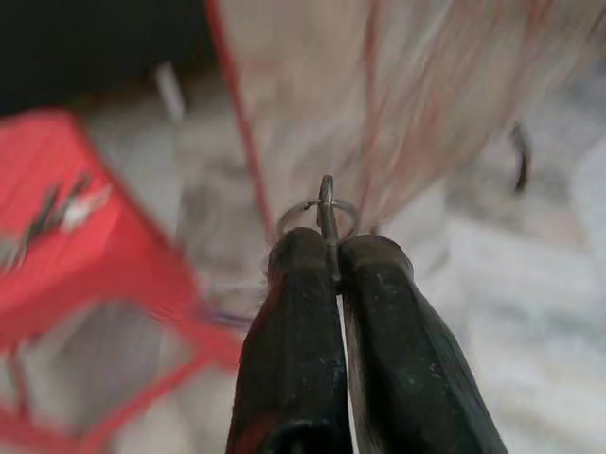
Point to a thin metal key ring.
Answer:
[322, 215]

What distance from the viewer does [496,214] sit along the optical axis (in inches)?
35.35

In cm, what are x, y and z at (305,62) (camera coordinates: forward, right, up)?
(31.0, -0.2, 13.3)

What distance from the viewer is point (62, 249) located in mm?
373

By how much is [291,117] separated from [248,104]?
0.163 feet

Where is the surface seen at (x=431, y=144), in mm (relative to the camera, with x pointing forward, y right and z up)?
(547, 177, 118)

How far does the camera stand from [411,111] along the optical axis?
0.458 m

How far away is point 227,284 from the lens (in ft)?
2.717

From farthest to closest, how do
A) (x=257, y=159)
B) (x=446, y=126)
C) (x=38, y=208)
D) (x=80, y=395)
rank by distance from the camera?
(x=80, y=395), (x=446, y=126), (x=38, y=208), (x=257, y=159)

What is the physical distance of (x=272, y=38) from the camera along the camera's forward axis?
0.276m

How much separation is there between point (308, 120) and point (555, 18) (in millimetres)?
435

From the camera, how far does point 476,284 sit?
2.652 ft

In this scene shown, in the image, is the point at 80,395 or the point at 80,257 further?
the point at 80,395

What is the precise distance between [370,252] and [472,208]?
911 mm

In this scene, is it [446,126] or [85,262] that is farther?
[446,126]

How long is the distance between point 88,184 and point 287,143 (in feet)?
0.756

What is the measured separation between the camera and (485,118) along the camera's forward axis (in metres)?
0.610

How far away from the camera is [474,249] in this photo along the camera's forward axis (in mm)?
851
